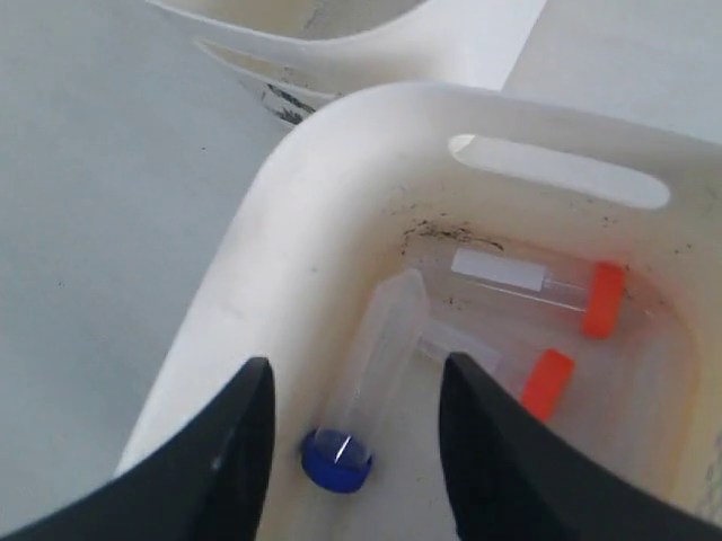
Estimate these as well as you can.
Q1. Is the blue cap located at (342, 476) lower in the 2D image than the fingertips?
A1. Yes

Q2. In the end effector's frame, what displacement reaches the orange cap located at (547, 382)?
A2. Right 8.9 centimeters, down 7.8 centimeters, forward 11.9 centimeters

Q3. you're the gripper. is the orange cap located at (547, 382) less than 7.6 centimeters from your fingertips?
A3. No

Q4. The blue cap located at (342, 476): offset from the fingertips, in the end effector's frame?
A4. Left 0.6 centimeters, down 13.0 centimeters, forward 11.7 centimeters

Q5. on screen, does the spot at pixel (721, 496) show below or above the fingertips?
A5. Below

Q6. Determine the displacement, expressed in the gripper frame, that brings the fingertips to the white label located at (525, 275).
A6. Right 8.7 centimeters, down 4.1 centimeters, forward 16.0 centimeters

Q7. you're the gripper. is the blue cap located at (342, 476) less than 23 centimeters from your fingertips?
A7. Yes

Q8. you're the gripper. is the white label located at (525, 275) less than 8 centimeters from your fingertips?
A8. No

